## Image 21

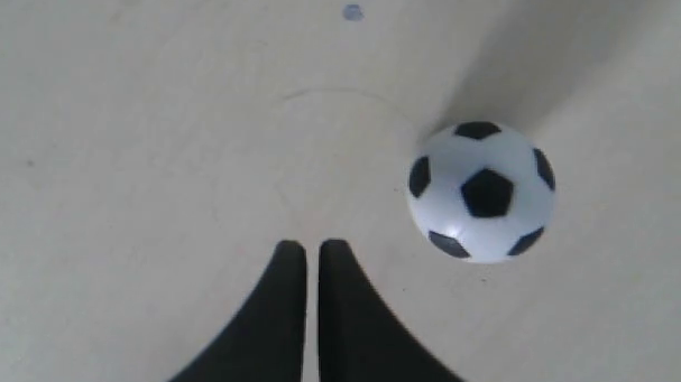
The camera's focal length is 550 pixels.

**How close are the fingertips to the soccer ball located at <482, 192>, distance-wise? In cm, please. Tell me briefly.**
Around 4.1 centimetres, I'd say.

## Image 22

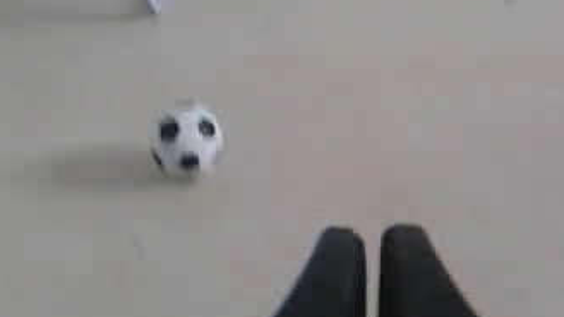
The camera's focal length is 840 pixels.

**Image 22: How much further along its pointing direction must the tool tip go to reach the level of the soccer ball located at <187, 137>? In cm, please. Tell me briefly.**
About 27.6 centimetres along the axis.

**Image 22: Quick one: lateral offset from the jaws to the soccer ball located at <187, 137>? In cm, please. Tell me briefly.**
Estimate: 9.0 centimetres to the left.

